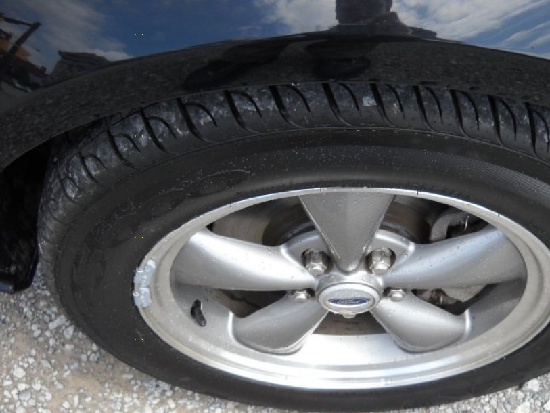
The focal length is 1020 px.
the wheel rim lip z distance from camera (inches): 49.0
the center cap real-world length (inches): 2.7
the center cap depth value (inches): 45.1
